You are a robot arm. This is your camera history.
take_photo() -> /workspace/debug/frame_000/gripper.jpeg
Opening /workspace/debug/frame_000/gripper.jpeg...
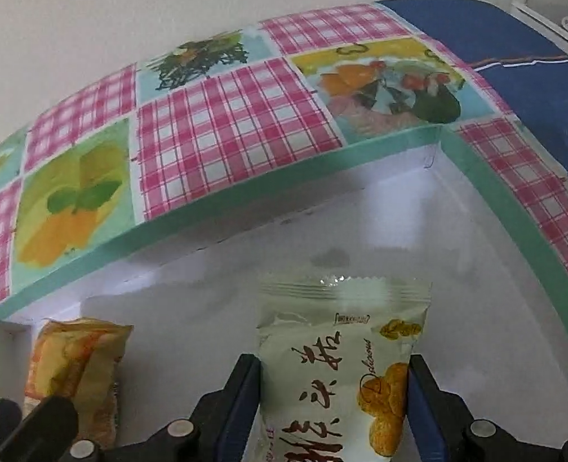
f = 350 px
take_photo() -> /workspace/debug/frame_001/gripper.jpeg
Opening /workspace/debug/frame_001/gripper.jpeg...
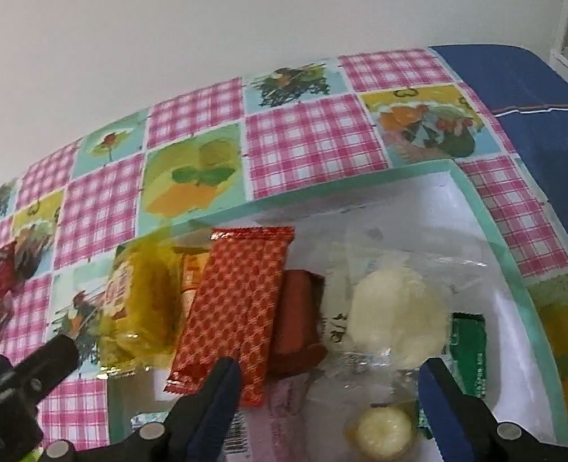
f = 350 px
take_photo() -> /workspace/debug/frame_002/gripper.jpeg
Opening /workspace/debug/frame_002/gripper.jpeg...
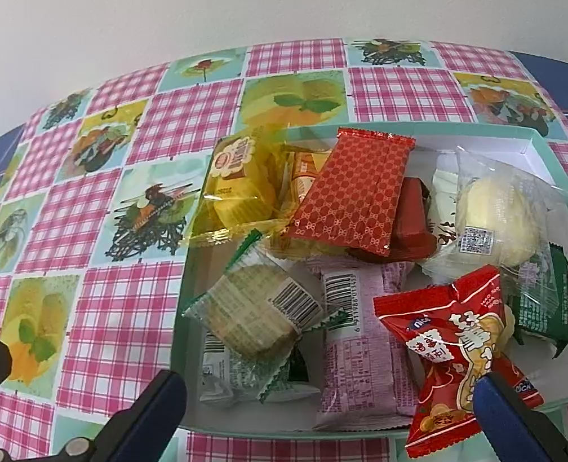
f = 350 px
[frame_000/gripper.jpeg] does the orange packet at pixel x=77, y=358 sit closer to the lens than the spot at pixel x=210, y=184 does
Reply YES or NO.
YES
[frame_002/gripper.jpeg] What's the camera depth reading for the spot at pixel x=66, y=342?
~9.4 inches
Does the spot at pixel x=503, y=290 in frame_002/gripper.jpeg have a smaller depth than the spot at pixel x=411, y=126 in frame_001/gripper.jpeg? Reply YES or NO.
YES
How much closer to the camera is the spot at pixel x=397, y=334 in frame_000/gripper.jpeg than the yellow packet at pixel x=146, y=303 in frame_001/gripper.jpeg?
3.9 inches
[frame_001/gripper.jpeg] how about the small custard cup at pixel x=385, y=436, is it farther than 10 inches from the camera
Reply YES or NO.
NO
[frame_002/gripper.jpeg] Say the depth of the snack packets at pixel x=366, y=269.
~7.5 inches
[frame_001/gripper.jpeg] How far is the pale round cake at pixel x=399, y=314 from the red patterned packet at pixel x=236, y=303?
~3.8 inches
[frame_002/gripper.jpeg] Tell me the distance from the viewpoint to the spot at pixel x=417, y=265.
~8.7 inches
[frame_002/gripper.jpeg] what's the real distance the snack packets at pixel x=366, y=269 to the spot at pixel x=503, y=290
~3.3 inches
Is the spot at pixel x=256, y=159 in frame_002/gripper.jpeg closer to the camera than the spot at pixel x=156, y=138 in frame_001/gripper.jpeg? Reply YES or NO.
YES
